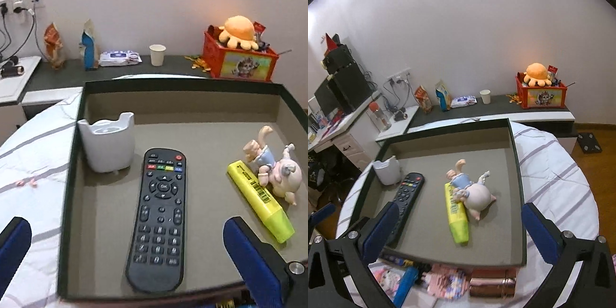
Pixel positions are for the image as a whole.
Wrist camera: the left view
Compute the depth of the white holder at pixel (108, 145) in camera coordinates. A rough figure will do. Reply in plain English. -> From the viewpoint of this photo, the white holder at pixel (108, 145) is 22 centimeters away.
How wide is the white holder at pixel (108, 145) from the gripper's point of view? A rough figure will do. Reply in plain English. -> From the image, the width of the white holder at pixel (108, 145) is estimated at 5 centimeters.
